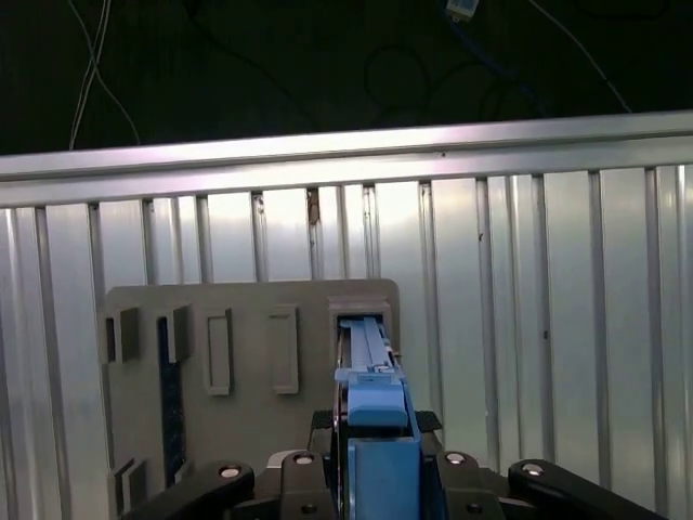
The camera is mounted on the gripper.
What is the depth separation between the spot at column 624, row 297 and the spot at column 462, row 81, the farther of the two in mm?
819 mm
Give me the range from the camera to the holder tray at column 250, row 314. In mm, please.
300 mm
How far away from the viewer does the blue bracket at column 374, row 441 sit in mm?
122 mm
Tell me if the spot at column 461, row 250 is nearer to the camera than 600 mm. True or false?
true
